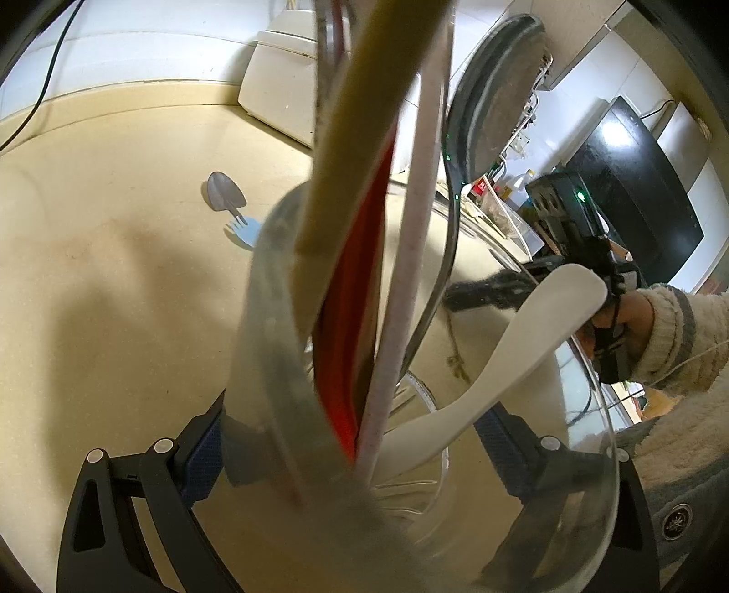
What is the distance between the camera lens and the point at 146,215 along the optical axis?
14.2 centimetres

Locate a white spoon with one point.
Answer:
(515, 347)

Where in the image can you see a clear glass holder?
(274, 365)

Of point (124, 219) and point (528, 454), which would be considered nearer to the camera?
point (528, 454)

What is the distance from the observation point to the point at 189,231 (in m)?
0.155

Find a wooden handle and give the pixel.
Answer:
[356, 123]

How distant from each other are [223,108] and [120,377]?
0.458 metres

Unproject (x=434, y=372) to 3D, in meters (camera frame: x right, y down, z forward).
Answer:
(0.055, 0.048, 0.194)

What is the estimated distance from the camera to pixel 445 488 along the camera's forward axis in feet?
0.414

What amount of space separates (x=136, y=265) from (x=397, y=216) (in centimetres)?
29.4

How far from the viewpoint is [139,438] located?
0.076 meters

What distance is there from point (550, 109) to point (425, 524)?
5.110ft

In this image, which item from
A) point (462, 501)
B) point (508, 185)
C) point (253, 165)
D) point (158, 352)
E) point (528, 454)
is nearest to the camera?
point (528, 454)

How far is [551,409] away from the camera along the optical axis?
25.4cm

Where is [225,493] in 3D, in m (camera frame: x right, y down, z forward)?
(-0.052, 0.073, 0.083)

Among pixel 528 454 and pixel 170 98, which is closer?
pixel 528 454

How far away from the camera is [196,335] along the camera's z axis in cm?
11.8

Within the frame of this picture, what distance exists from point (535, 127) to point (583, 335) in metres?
1.308

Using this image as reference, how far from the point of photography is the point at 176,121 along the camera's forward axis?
9.61 inches

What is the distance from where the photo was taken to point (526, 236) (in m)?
0.779
